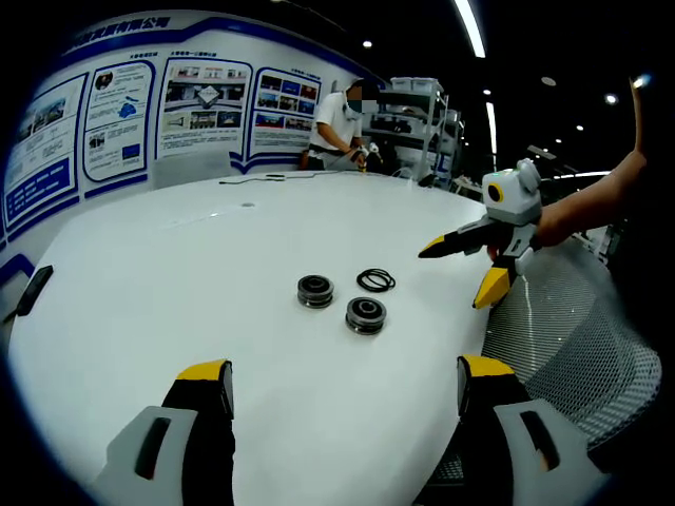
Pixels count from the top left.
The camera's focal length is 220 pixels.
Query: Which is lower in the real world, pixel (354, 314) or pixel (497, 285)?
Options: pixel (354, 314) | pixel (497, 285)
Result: pixel (354, 314)
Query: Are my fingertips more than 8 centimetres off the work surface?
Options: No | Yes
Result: No
